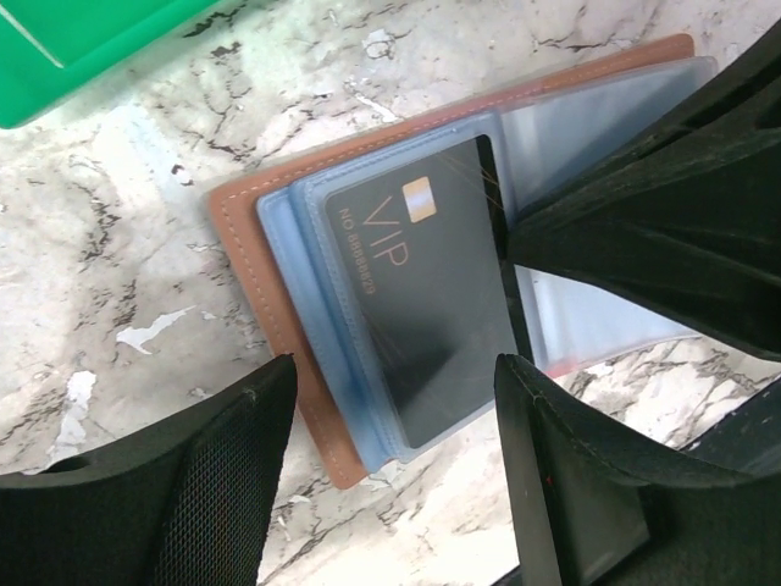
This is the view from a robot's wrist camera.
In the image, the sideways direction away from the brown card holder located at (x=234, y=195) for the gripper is right.
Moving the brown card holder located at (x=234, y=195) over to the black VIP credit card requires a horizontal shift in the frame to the right.
